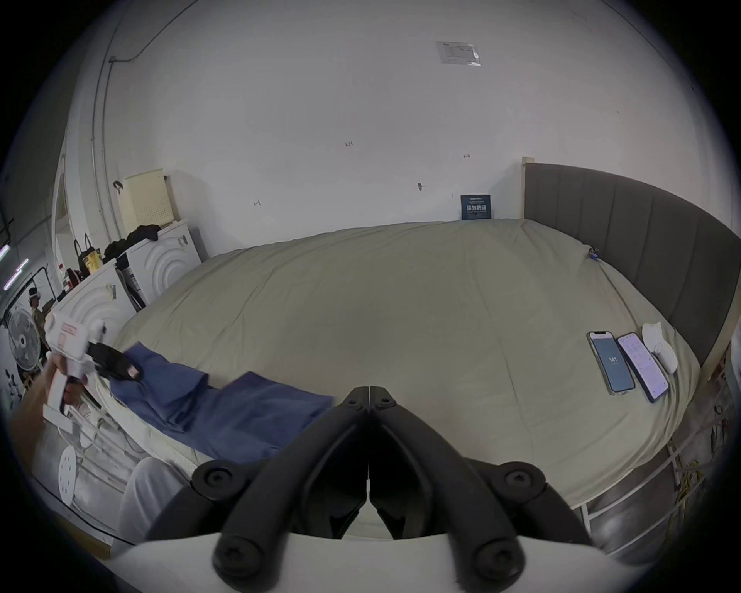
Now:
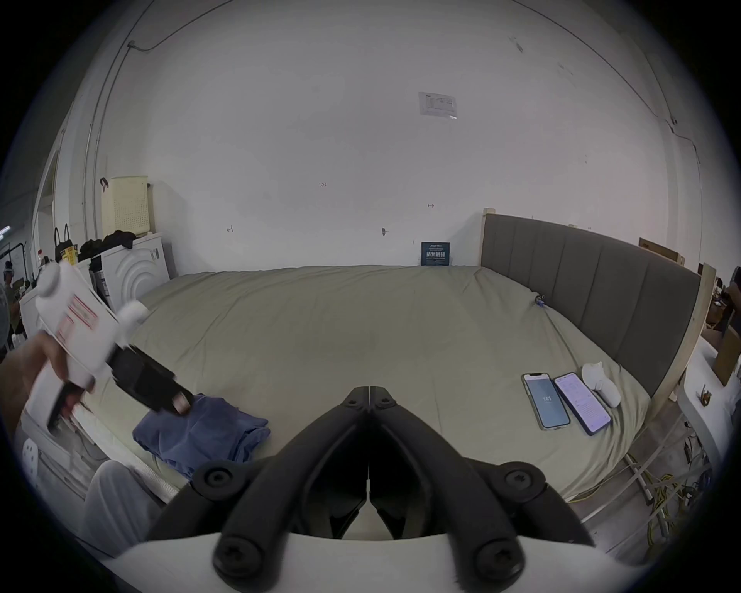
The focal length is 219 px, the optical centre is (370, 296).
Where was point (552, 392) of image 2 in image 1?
[616, 352]
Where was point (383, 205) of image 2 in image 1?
[416, 159]
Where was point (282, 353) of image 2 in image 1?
[328, 320]
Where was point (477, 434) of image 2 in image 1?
[551, 399]
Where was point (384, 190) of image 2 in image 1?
[415, 143]
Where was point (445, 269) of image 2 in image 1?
[488, 222]
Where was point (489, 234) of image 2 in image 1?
[531, 184]
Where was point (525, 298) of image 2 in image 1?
[578, 250]
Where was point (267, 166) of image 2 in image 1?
[286, 134]
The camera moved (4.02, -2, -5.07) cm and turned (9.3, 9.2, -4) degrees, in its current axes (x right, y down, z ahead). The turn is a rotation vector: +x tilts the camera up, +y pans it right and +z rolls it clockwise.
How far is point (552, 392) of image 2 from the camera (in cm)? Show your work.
Match in image 1: (616, 352)
Lens distortion: too large to triangulate
Depth by eye: about 32.2 cm
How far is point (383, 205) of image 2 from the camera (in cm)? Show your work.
Match in image 1: (416, 159)
Lens distortion: too large to triangulate
Depth by eye: about 118.2 cm
